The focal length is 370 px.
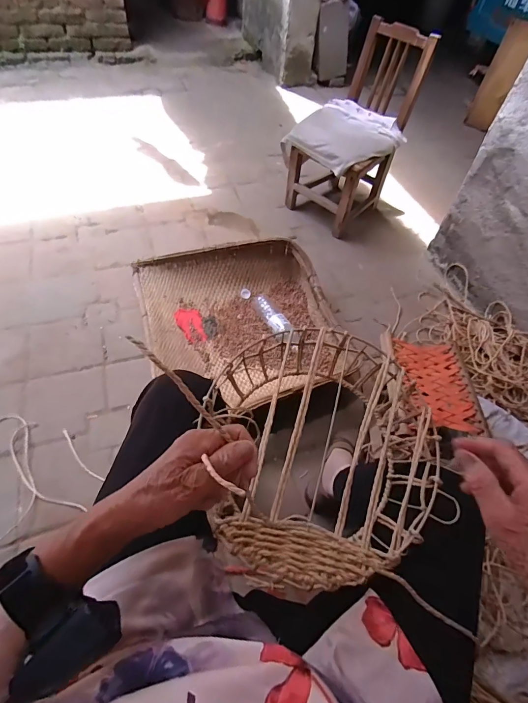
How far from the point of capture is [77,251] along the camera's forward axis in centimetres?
138.3

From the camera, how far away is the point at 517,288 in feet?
3.831

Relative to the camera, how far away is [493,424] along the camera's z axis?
107.6 centimetres

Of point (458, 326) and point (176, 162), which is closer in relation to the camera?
point (458, 326)

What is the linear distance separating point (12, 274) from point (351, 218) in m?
1.328

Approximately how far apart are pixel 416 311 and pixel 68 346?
1166mm

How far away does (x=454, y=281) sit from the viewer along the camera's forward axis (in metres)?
1.417

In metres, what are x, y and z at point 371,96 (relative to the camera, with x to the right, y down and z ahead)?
(0.429, -1.022, 1.431)

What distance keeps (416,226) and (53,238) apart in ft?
5.150

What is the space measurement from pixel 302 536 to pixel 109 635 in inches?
7.54

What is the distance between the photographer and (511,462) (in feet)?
0.996

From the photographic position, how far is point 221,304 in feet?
4.059

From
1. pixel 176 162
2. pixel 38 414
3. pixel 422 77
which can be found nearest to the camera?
pixel 38 414

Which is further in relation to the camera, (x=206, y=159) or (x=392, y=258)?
(x=206, y=159)

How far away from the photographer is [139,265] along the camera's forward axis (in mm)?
1241

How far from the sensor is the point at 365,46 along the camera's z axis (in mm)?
1358

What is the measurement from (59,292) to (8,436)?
1.704 ft

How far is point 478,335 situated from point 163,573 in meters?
1.256

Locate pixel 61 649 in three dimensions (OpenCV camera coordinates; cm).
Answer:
(-13.9, 20.5, 26.2)

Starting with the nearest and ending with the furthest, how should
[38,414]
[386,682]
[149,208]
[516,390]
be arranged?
[386,682] → [38,414] → [516,390] → [149,208]

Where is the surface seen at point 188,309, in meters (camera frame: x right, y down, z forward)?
(-0.248, -0.140, 1.208)

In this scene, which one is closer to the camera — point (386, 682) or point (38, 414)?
point (386, 682)

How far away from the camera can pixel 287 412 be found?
3.711 feet
